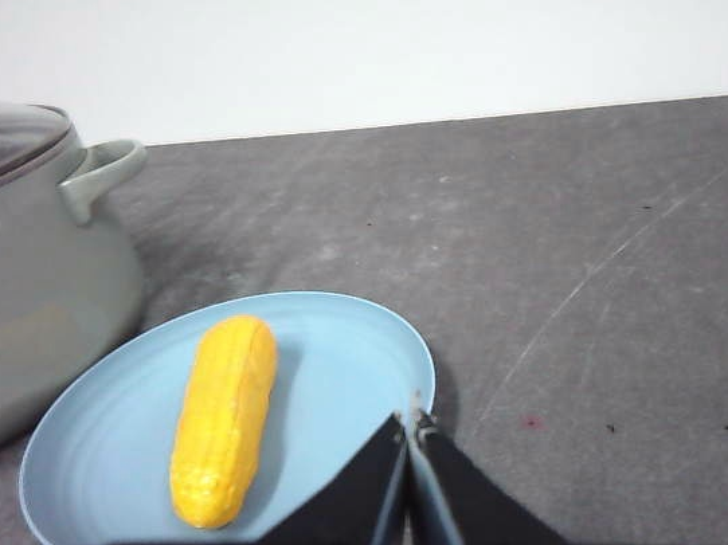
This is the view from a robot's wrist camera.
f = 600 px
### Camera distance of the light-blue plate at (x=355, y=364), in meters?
Maybe 0.350 m.

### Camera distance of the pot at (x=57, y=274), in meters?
Maybe 0.321 m.

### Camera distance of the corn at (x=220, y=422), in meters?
Maybe 0.272 m.

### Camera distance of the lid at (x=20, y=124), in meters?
Maybe 0.403 m.

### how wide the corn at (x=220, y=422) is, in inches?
That'd be about 1.5 in.

